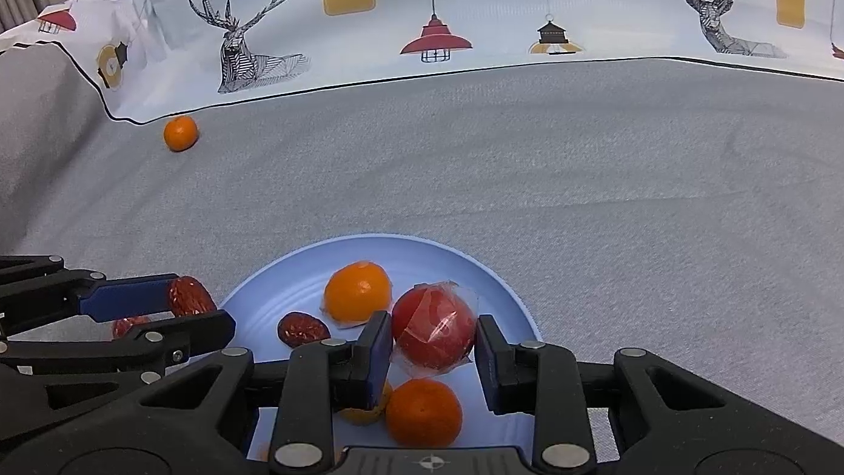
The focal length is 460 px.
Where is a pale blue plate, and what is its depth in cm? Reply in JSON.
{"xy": [287, 286], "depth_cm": 27.6}
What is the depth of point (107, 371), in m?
0.117
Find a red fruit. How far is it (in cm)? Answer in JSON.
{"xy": [435, 324], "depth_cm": 13.4}
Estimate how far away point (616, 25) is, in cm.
48.3
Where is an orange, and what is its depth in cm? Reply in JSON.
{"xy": [425, 417], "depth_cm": 19.4}
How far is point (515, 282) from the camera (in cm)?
27.3
